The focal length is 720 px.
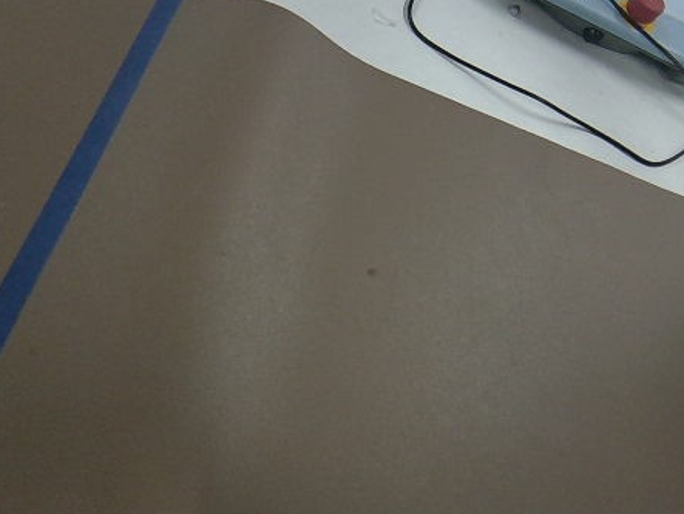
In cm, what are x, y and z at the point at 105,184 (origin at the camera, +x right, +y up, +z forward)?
(-9.0, 2.8, 27.5)

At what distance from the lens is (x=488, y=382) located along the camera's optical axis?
289 mm

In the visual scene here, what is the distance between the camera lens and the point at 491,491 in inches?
10.44

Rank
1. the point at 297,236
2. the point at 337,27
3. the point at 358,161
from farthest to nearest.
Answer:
the point at 337,27
the point at 358,161
the point at 297,236

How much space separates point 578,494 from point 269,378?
129mm

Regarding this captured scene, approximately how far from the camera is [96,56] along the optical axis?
0.30 m

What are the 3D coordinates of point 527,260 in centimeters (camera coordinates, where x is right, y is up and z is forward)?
(8.5, -0.1, 32.8)

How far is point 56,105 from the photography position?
28.5 centimetres

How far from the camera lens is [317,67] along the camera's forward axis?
34.2cm

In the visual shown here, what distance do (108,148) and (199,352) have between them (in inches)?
3.59

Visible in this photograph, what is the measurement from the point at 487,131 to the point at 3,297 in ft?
0.77

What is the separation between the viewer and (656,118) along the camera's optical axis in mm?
597

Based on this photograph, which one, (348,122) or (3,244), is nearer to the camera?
(3,244)

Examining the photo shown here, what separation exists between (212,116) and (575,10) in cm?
40.4

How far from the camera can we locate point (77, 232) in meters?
0.26

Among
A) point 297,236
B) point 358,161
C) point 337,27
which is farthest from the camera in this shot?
point 337,27

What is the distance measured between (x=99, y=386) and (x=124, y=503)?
0.128 ft

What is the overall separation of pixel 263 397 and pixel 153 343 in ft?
0.14

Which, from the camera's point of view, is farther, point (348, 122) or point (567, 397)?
point (348, 122)

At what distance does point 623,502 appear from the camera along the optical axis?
0.28 metres

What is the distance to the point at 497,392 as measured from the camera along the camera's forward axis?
0.29 m

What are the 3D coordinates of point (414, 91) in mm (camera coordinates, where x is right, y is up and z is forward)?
(36, 82, 357)

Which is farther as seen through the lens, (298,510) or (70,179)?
(70,179)
